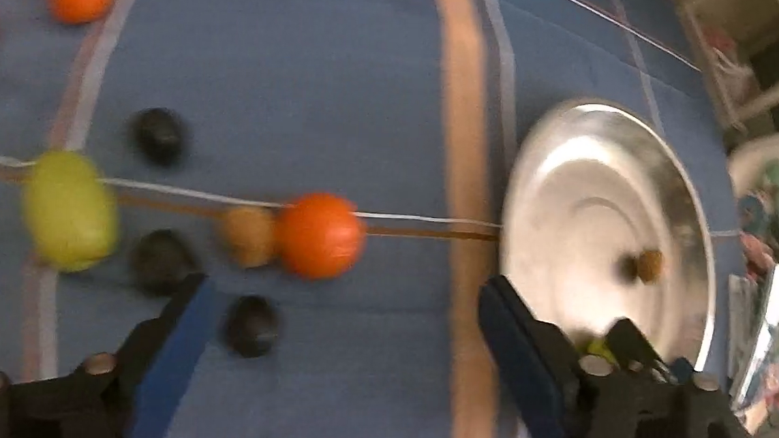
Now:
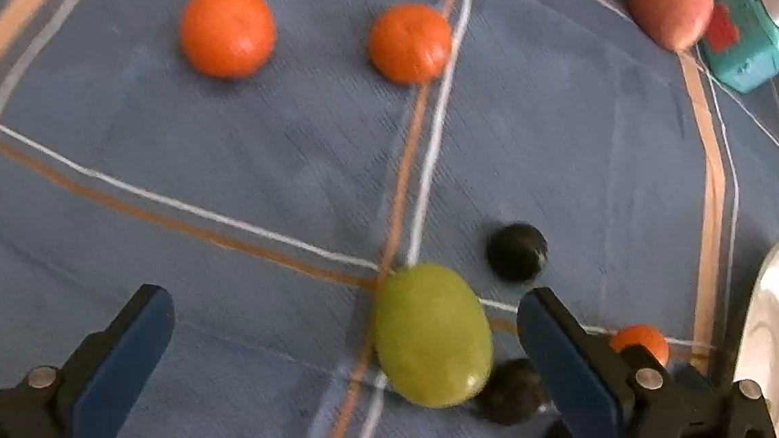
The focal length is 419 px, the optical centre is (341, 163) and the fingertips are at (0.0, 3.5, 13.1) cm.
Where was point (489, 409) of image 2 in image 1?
[139, 278]
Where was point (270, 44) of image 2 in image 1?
out of view
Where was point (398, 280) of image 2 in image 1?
[36, 166]
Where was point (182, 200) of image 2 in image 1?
out of view
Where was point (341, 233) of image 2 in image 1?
[23, 146]
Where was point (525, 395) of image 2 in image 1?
[159, 261]
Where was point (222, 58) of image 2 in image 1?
out of view
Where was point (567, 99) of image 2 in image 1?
out of view
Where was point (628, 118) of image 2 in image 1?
out of view
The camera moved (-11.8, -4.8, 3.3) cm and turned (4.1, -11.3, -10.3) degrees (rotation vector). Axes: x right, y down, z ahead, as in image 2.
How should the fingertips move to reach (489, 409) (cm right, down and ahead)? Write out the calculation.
In image 1: (139, 278)
Lens distortion: too large to triangulate
Depth by eye ≈ 13.2 cm
Right of the camera ≈ 5.6 cm
Down from the camera ≈ 9.3 cm
From the fingertips = (right, down, depth) - fingertips = (5.6, 9.3, 13.2) - (0.0, 3.5, 13.1) = (5.6, 5.8, 0.1) cm
If I closed now, would that point be between the fingertips? no
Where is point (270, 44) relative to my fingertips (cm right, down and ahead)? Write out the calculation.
In image 1: out of view, so can't triangulate
Depth by eye ≈ 16.4 cm
Right of the camera ≈ -2.9 cm
Down from the camera ≈ -4.9 cm
From the fingertips = (right, down, depth) - fingertips = (-2.9, -4.9, 16.4) - (0.0, 3.5, 13.1) = (-2.9, -8.4, 3.3) cm
If I closed now, would that point be between the fingertips? no
